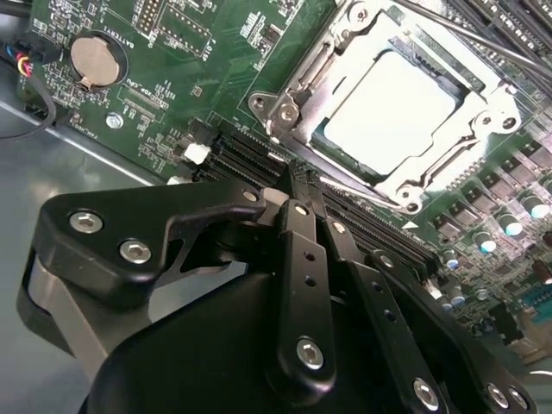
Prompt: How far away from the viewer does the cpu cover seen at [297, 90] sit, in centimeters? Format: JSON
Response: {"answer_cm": 14.1}

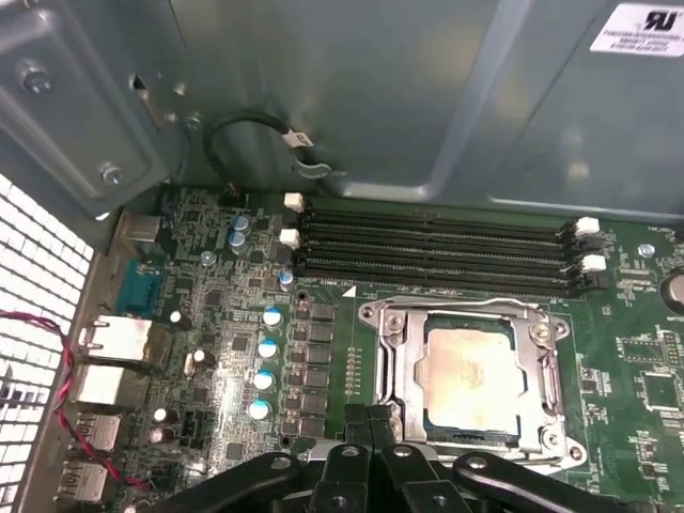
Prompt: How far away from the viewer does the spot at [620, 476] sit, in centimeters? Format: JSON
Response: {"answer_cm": 18.1}

